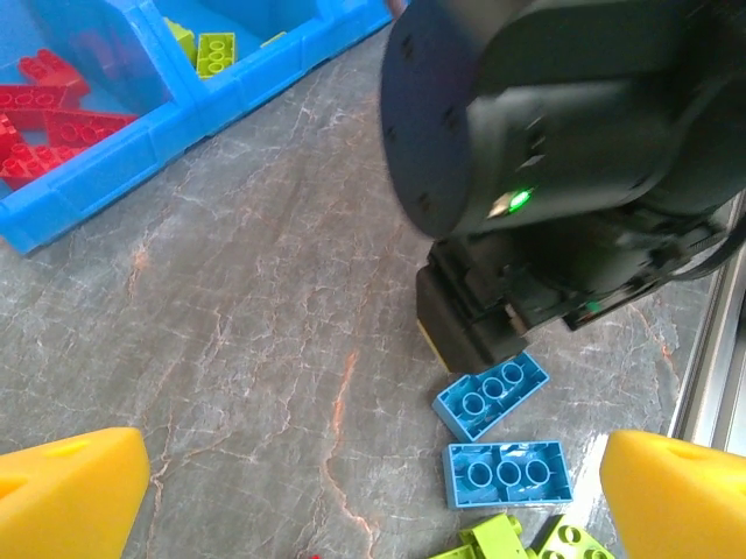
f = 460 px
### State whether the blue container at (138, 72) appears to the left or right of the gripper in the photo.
left

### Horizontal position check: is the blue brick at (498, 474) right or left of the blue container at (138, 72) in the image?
right

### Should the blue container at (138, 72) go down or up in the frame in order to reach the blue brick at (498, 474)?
down

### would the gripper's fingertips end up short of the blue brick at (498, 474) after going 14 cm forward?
nope

